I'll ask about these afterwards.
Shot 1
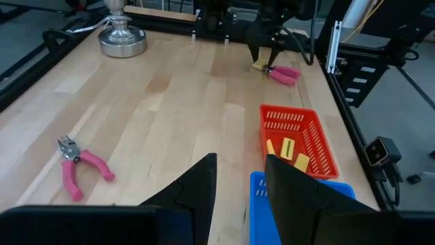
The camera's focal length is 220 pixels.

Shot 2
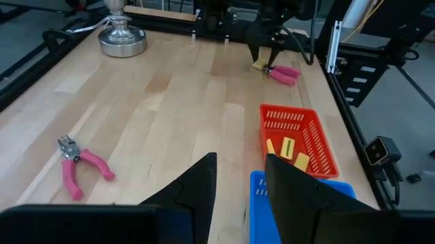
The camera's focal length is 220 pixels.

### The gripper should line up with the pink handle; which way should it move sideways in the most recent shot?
left

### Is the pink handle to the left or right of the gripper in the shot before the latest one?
left

